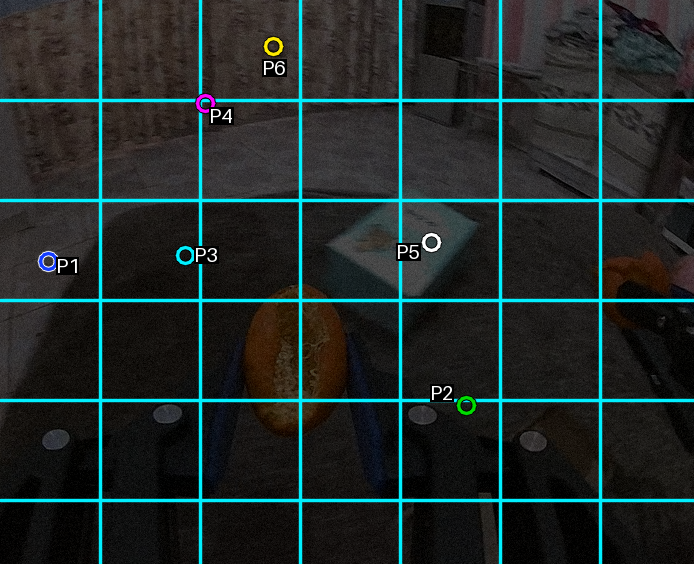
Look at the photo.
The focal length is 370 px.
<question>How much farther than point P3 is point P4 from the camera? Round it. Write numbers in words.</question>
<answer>one hundred sixty-two centimetres</answer>
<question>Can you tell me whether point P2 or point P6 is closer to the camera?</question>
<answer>point P2</answer>
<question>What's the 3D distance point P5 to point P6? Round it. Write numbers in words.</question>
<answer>two hundred twenty-five centimetres</answer>
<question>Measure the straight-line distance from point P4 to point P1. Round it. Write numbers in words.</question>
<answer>one hundred thirty-six centimetres</answer>
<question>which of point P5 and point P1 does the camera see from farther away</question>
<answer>point P1</answer>
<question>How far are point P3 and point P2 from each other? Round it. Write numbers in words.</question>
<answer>twenty-five centimetres</answer>
